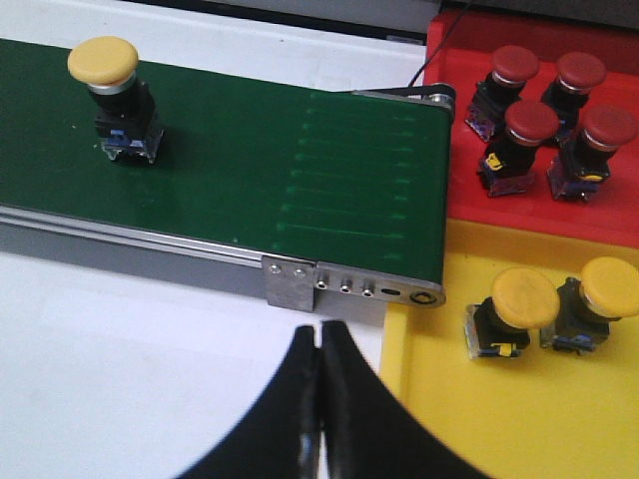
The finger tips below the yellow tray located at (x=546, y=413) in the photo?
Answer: No
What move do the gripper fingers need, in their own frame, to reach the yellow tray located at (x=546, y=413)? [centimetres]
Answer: 14.4 cm to the right, 15.3 cm down and 16.1 cm forward
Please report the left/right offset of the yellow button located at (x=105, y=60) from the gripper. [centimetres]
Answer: 12.4 cm to the left
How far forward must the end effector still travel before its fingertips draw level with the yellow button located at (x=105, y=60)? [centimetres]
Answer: 19.6 cm
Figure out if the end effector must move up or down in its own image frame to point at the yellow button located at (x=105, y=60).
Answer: Up
